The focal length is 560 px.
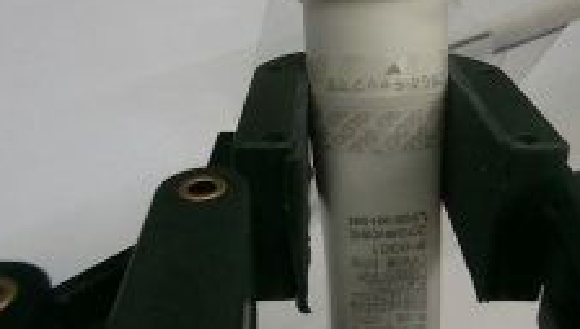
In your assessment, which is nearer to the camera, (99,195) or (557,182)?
(557,182)

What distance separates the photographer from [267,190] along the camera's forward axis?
0.249 ft

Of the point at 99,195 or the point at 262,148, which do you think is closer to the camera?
the point at 262,148

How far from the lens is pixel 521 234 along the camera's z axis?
7.3 centimetres

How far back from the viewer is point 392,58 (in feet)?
0.26

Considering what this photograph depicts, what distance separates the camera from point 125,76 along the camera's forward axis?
0.28 metres

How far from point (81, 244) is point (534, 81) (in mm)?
277

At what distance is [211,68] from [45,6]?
92 mm

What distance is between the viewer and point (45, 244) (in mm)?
233

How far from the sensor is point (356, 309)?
0.09 meters

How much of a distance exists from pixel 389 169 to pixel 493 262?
21mm

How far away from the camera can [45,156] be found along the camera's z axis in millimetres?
254

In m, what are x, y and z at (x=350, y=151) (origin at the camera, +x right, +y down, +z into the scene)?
(0.010, -0.002, 0.089)

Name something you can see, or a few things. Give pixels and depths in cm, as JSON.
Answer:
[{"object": "white tube", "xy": [381, 208], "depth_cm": 8.9}]

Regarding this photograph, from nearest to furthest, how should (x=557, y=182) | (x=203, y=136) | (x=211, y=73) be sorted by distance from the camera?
(x=557, y=182) → (x=203, y=136) → (x=211, y=73)

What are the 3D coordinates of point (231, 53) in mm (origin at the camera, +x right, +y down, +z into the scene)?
(-31, -61, 308)

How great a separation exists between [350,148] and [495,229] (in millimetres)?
26

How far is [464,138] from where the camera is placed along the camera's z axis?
8.1 cm
